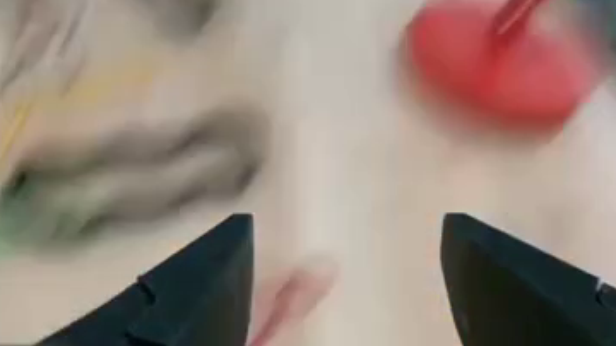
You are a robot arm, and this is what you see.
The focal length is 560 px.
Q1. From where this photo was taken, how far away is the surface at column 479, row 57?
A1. About 39.9 centimetres

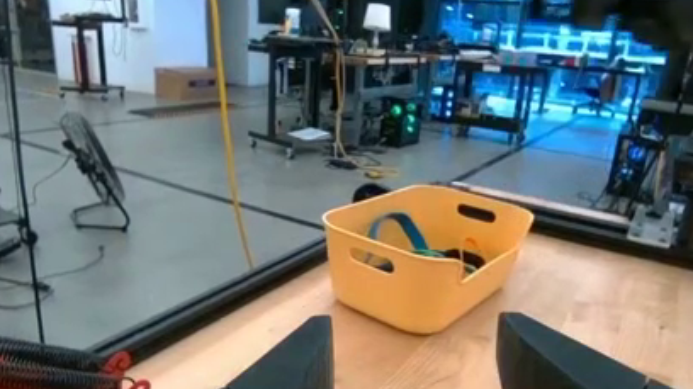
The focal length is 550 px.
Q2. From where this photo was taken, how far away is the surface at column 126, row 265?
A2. About 245.4 centimetres

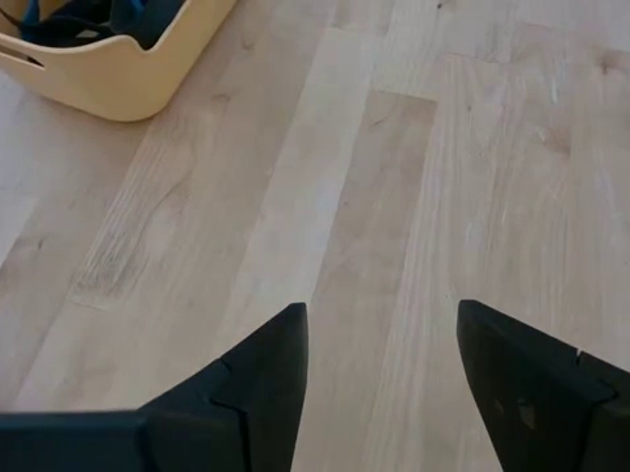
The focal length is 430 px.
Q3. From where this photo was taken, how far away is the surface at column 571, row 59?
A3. About 29.5 centimetres

